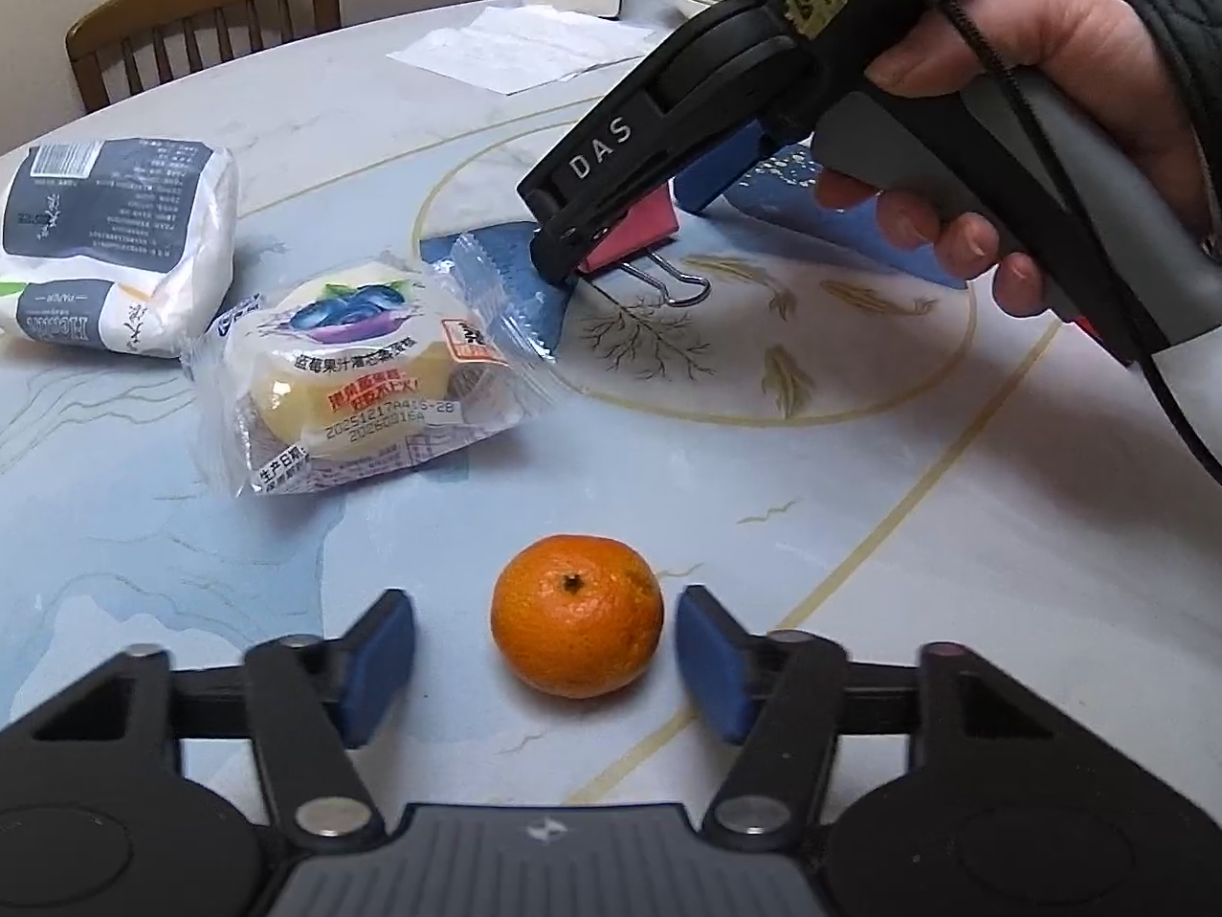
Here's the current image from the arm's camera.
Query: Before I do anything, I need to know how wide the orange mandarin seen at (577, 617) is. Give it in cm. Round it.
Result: approx. 4 centimeters
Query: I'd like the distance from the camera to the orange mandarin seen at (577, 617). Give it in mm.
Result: approx. 139 millimeters
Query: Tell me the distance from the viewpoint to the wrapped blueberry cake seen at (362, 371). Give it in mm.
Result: approx. 176 millimeters
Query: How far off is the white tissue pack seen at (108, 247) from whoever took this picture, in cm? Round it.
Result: approx. 24 centimeters
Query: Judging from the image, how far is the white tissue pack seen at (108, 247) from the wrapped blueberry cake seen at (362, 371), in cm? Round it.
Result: approx. 15 centimeters
